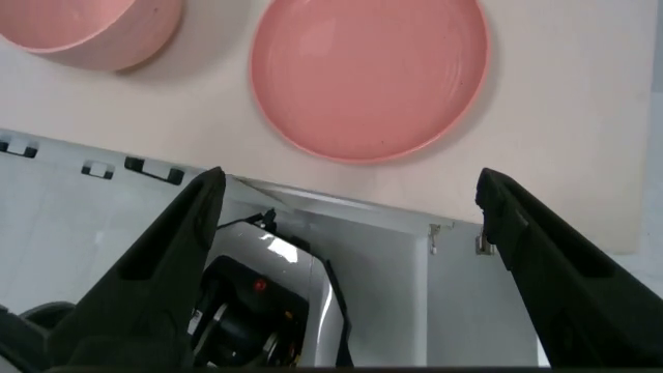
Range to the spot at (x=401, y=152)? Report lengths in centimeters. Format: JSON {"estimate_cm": 22.5}
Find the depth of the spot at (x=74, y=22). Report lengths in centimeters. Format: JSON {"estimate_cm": 29.7}
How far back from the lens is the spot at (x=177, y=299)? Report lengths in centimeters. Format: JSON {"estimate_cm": 8.6}
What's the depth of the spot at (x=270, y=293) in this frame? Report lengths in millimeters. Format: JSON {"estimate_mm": 809}
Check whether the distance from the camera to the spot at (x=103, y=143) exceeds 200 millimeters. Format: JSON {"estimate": true}
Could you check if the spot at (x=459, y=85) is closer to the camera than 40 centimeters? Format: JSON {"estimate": true}
